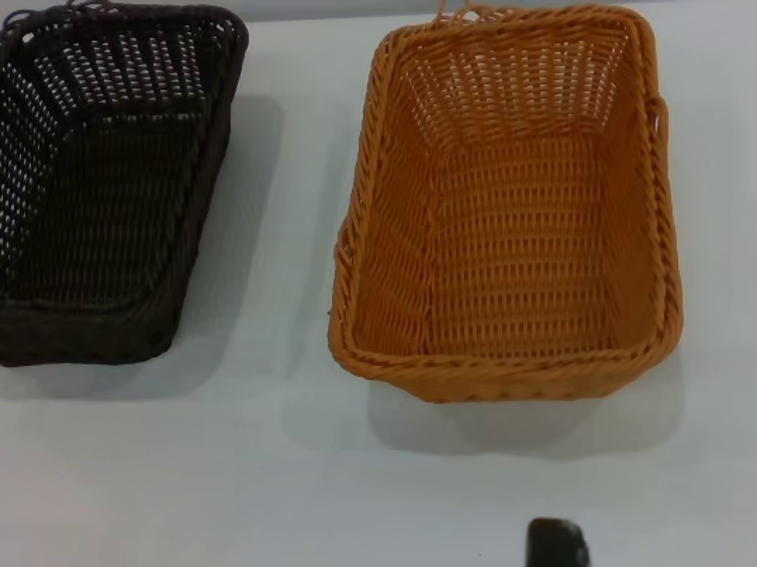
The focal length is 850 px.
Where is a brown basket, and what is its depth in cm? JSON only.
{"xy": [510, 211], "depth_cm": 61.7}
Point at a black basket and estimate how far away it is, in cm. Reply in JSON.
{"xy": [106, 185], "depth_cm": 68.3}
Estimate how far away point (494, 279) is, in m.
0.59
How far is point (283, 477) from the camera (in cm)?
53.8
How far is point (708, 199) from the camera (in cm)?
60.4
